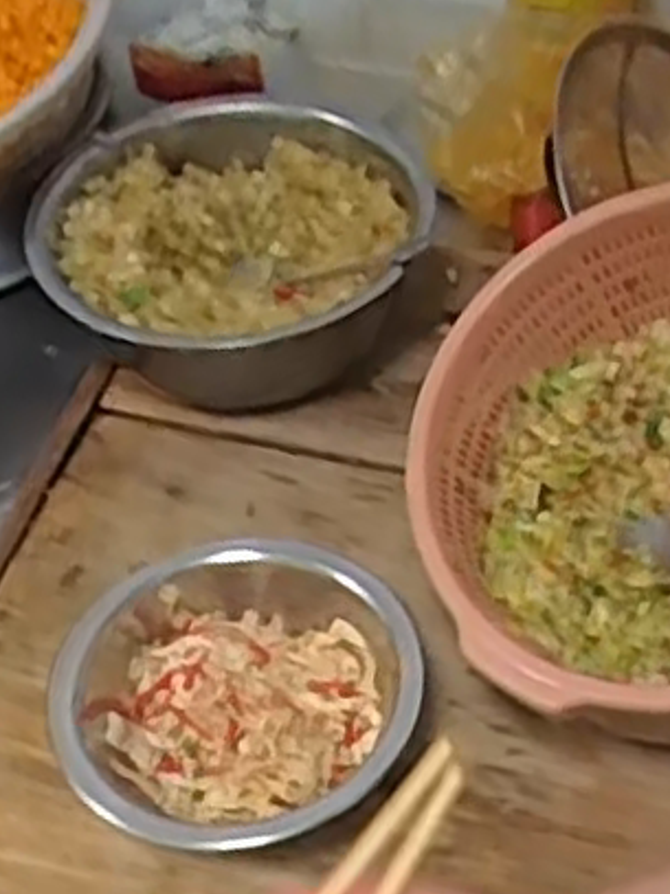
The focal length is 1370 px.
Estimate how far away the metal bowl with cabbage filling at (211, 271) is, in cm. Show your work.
Opposite edges: (23, 244), (429, 244)
Physical span ≈ 27.3 cm
Apparent span = 429 − 23 = 406 px
Distance from the camera = focal length × physical span / apparent span = 1370 × 27.3 / 406 = 92.1 cm
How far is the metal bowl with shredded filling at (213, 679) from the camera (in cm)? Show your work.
Opposite edges: (47, 698), (427, 698)
Physical span ≈ 19.9 cm
Apparent span = 427 − 47 = 380 px
Distance from the camera = focal length × physical span / apparent span = 1370 × 19.9 / 380 = 71.7 cm
